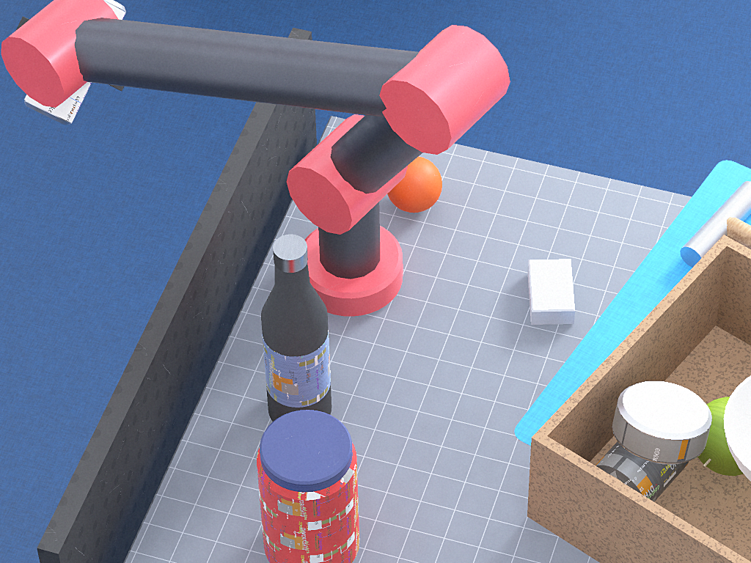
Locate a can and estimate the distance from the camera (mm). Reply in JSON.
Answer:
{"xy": [661, 422], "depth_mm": 2228}

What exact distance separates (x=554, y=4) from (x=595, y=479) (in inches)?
74.63

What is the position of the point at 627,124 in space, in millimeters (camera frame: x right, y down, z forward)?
(379, -236, 3808)

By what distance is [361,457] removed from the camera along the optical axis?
2.349 m

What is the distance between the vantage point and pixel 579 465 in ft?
7.188

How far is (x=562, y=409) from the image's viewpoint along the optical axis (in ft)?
7.317

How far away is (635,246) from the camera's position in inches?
98.84

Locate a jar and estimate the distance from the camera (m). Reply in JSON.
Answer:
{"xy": [308, 490], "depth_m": 2.152}

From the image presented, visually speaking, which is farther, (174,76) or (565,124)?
(565,124)

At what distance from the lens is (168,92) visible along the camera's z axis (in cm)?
386.5

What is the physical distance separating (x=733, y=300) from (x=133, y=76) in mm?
605

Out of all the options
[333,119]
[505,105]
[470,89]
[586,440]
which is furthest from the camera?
[505,105]

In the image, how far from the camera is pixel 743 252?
7.694 ft

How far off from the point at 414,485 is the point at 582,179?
417 millimetres

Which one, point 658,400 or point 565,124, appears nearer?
point 658,400

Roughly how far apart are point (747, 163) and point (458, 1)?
54.8 centimetres

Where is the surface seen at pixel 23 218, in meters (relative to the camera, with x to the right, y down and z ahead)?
(-0.515, -0.093, 3.703)

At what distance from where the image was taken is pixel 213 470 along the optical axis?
2.341m

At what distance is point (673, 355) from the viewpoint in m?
2.382
